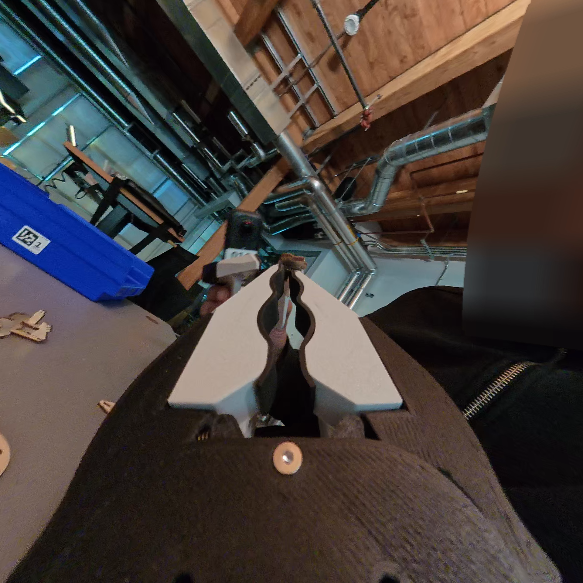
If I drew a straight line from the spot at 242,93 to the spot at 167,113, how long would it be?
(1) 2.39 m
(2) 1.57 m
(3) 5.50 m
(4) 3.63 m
1
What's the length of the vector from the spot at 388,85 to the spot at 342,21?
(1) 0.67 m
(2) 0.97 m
1
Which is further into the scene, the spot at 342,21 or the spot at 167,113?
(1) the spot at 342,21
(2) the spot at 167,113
2
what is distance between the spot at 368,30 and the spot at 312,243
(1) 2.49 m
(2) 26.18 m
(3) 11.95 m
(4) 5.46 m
1
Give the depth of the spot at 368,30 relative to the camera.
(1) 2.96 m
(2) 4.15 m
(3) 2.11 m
3
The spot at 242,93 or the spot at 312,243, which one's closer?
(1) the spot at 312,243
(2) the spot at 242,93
2
